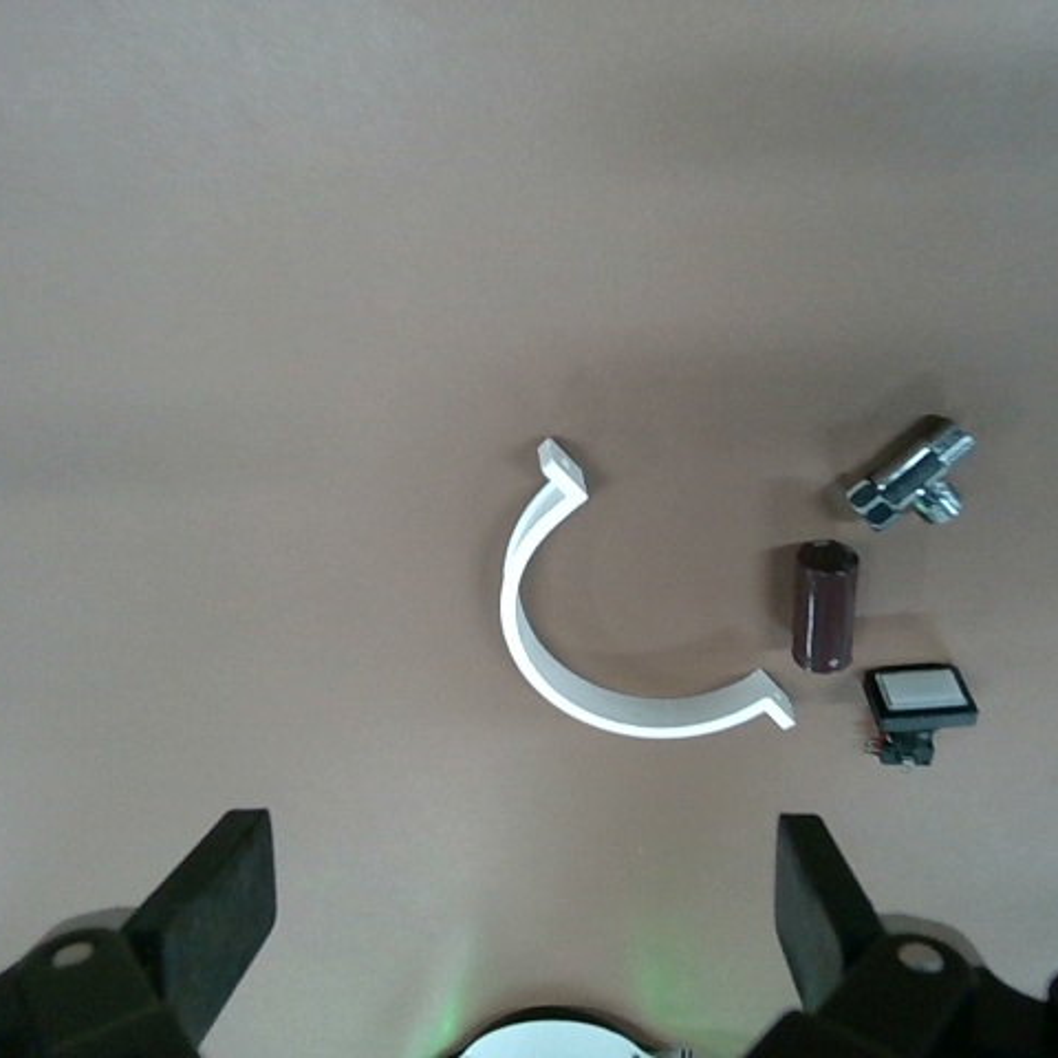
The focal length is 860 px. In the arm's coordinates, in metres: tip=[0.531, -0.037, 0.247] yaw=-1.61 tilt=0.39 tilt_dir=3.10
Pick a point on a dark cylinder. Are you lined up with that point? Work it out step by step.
Dark cylinder: at (827, 567)
Going straight down, the gripper lands at: (553, 420)
Offset right in the picture ≈ 0.128 m
Offset up in the picture ≈ -0.068 m
Picture right, in the arm's axes = (cos(yaw), sin(yaw)) = (cos(-1.61), sin(-1.61)) = (-0.039, -0.999)
Picture up, in the arm's axes = (-sin(yaw), cos(yaw)) = (0.999, -0.039)
Move = offset right × picture right + offset up × picture up = 0.128 × (-0.039, -0.999) + (-0.068) × (0.999, -0.039) = (-0.073, -0.125) m
New position = tip + move = (0.531, -0.037) + (-0.073, -0.125) = (0.458, -0.162) m
Distance to move = √((-0.073)² + (-0.125)²) = 0.145 m
Lined up (within 0.02 m)? 0.145 ≥ 0.02, so no
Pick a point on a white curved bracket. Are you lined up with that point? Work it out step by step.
White curved bracket: at (627, 715)
Going straight down, the gripper lands at: (553, 420)
Offset right in the picture ≈ 0.034 m
Offset up in the picture ≈ -0.162 m
Picture right, in the arm's axes = (cos(yaw), sin(yaw)) = (cos(-1.61), sin(-1.61)) = (-0.039, -0.999)
Picture up, in the arm's axes = (-sin(yaw), cos(yaw)) = (0.999, -0.039)
Move = offset right × picture right + offset up × picture up = 0.034 × (-0.039, -0.999) + (-0.162) × (0.999, -0.039) = (-0.163, -0.028) m
New position = tip + move = (0.531, -0.037) + (-0.163, -0.028) = (0.368, -0.065) m
Distance to move = √((-0.163)² + (-0.028)²) = 0.165 m
Lined up (within 0.02 m)? 0.165 ≥ 0.02, so no
